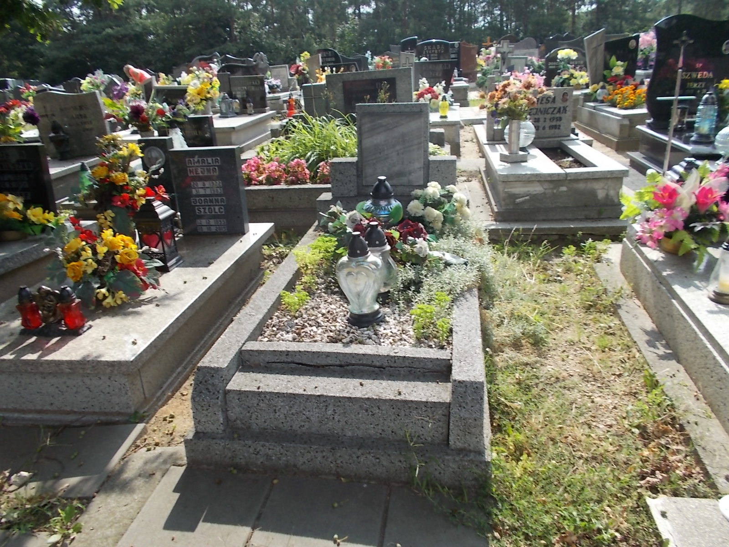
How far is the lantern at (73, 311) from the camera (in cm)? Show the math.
Opposite edges: (62, 286), (79, 331)
Actual size ≈ 19.1 cm
Size in pixels = sqrt((79 - 62)^2 + (331 - 286)^2) = 48 px
Focal length ≈ 550 px
Depth = focal length * actual size / size in pixels = 550 * 19.1 / 48 = 218.9 cm
